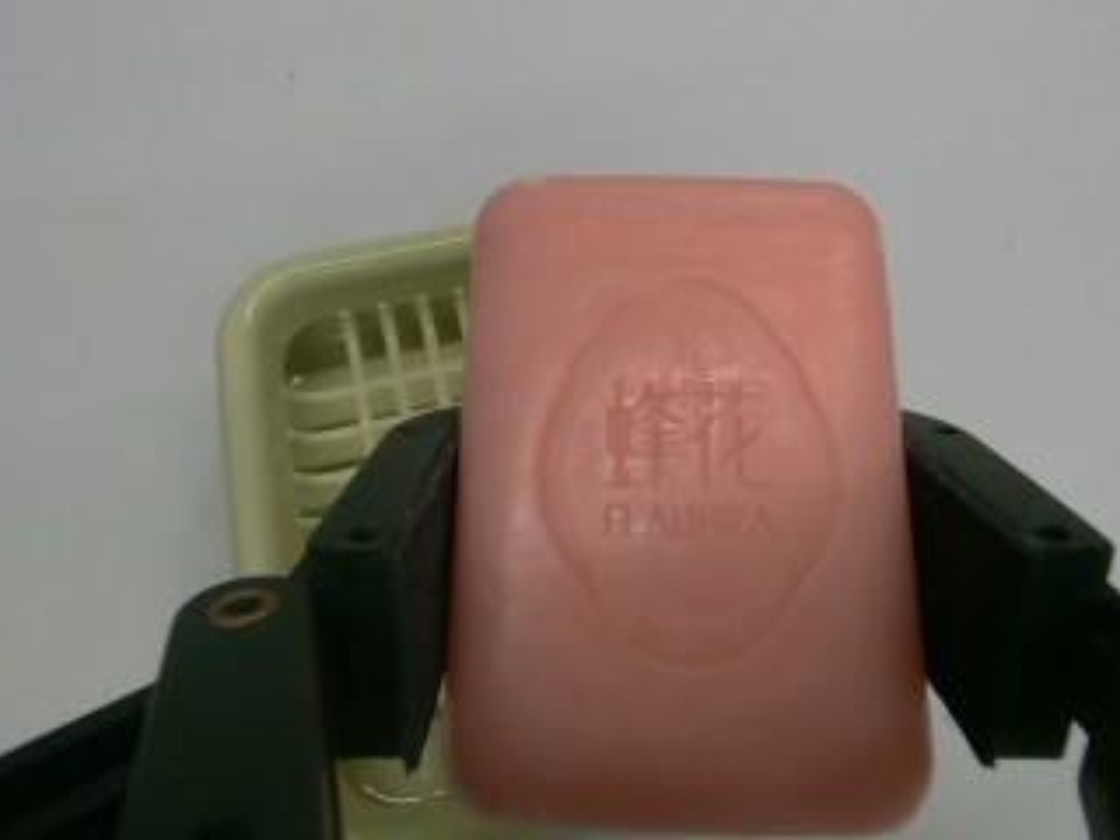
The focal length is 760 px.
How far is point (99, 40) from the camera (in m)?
0.223
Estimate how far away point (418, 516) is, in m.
0.075
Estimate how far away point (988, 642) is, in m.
0.073
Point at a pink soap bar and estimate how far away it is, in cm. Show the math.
Location: (687, 694)
Edge pixels: (460, 505), (904, 505)
Span in pixels = 904 - 460 = 444 px
Real span ≈ 4.9 cm
Depth = focal length · real span / span in pixels = 760 · 4.9 / 444 = 8.4 cm
